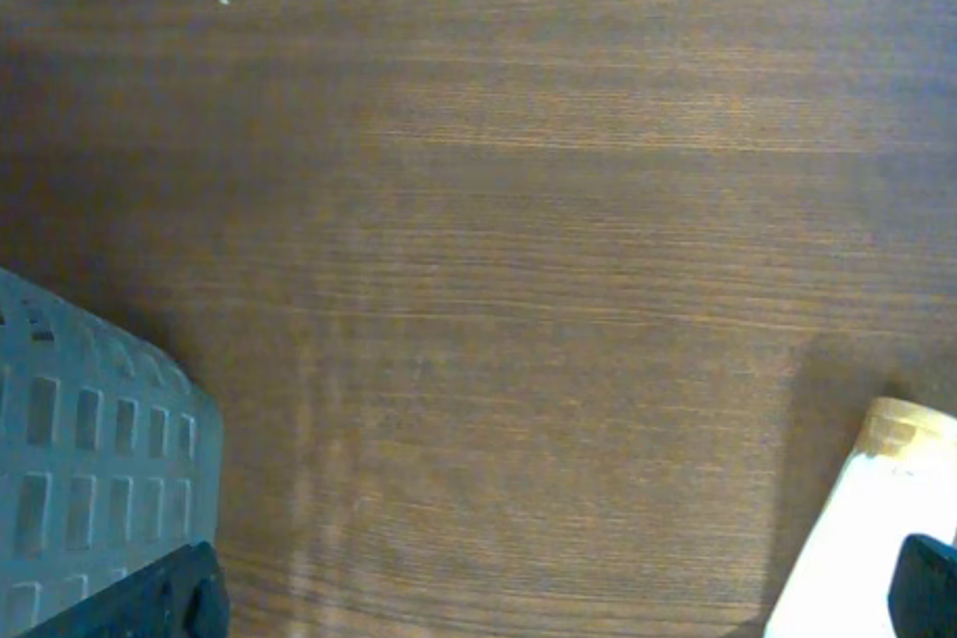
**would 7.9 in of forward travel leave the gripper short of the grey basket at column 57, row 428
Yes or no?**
No.

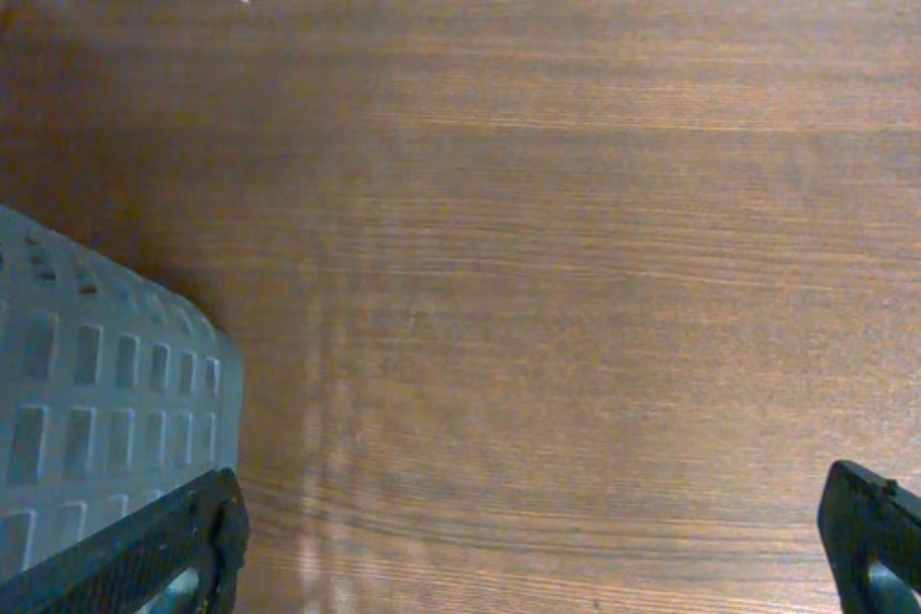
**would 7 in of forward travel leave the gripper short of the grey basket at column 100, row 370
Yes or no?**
No.

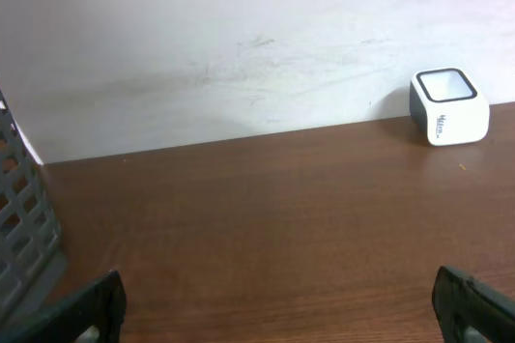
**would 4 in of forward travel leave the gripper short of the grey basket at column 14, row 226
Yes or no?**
Yes.

